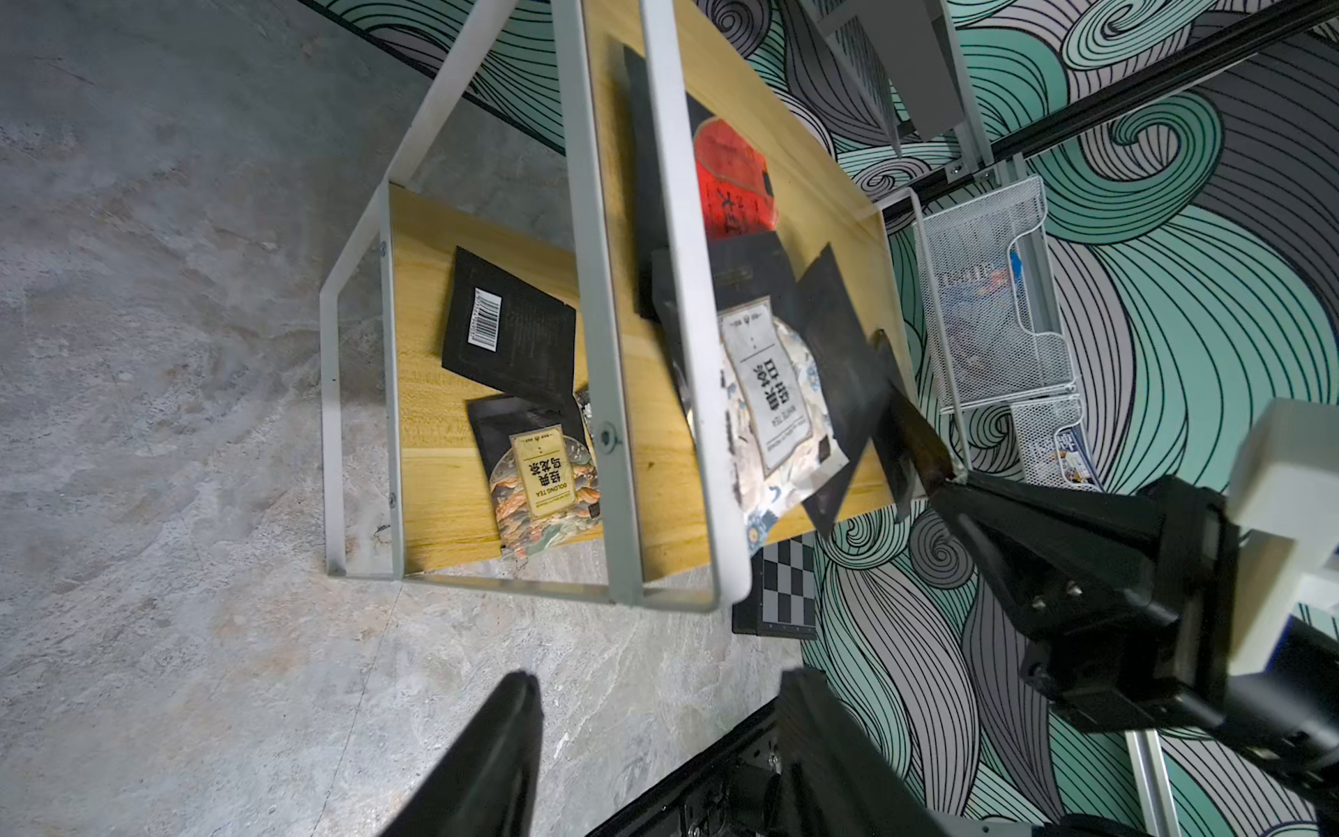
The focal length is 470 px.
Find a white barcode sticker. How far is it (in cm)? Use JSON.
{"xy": [485, 315], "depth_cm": 28.3}
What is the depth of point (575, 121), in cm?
13.3
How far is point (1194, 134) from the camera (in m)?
0.594
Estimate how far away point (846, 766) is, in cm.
6.8
